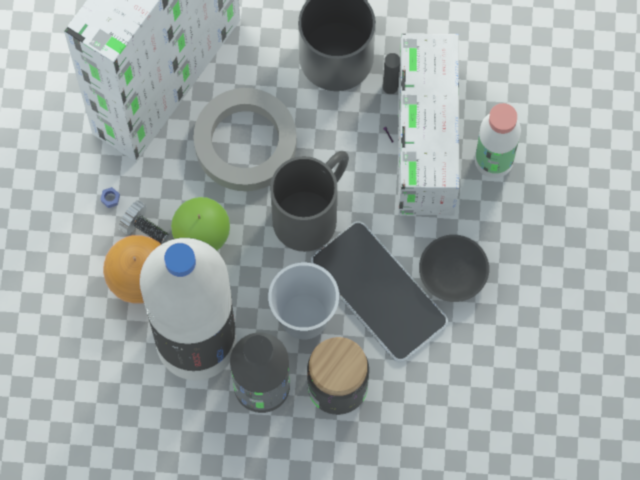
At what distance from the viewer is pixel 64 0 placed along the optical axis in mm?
2619

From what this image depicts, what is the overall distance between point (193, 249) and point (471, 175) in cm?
43.5

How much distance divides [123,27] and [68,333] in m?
0.388

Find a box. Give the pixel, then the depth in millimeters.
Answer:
(428, 124), 2472 millimeters

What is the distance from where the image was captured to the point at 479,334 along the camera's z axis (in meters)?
2.500

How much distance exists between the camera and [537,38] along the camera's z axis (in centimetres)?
260.4

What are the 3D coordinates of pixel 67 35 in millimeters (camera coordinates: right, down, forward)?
(-252, -204, 2290)

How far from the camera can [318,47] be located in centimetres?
259.7

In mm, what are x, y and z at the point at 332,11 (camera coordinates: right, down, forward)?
(14, -257, 2574)

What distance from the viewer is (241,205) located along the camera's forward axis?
254.5cm

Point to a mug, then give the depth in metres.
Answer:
(306,200), 2.542 metres

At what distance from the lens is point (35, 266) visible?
252.3 centimetres

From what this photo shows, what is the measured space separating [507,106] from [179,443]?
0.503 metres

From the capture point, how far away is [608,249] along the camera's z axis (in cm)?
252.9

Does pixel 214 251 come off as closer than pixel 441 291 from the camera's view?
Yes

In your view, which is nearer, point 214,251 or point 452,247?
point 214,251

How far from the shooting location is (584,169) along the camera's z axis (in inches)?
100.67

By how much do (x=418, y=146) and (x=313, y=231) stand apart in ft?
0.477
